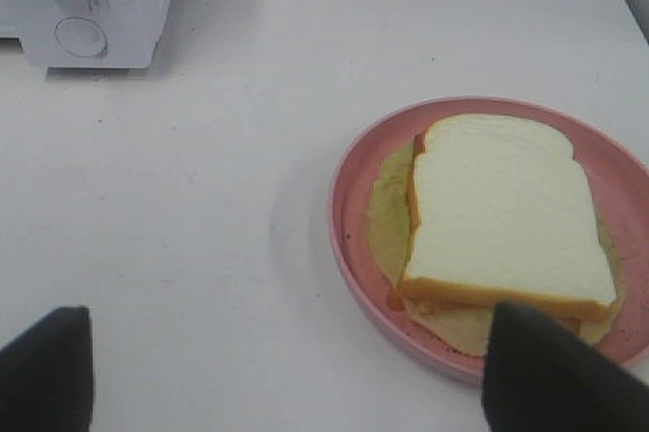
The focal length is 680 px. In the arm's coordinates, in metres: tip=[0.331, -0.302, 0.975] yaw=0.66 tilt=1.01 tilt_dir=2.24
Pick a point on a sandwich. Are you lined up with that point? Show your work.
Sandwich: pixel (510, 218)
Going straight down, the gripper lands: below the image
Gap right in the image ≈ 0.126 m
Gap up in the image ≈ 0.161 m
Image right, in the arm's axes = (cos(yaw), sin(yaw)) = (cos(0.66), sin(0.66)) = (0.790, 0.613)
Image up, in the arm's axes = (-sin(yaw), cos(yaw)) = (-0.613, 0.790)
Move = gap right × image right + gap up × image up = 0.126 × (0.790, 0.613) + 0.161 × (-0.613, 0.790) = (0.001, 0.204) m
Goal = tip + move = (0.331, -0.302) + (0.001, 0.204) = (0.332, -0.098) m
Distance to move = √(0.001² + 0.204²) = 0.204 m
Lined up (within 0.02 m)? 0.204 ≥ 0.02, so no
